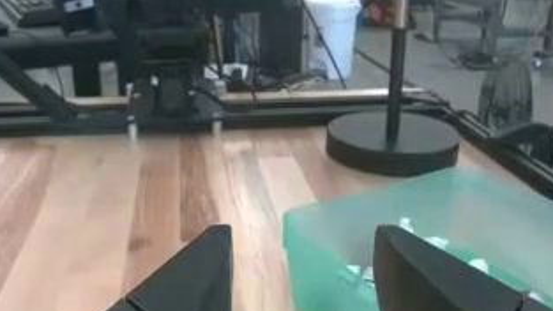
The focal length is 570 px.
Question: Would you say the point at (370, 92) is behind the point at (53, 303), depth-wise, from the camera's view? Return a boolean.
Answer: True

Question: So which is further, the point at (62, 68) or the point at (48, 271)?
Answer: point at (62, 68)

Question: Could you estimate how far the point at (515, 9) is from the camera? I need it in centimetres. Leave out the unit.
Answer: 489.5

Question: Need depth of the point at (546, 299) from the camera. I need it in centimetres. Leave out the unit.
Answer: 41.7

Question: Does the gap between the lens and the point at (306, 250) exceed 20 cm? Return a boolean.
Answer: True

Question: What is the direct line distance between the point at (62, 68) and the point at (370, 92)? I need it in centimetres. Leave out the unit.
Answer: 58.6

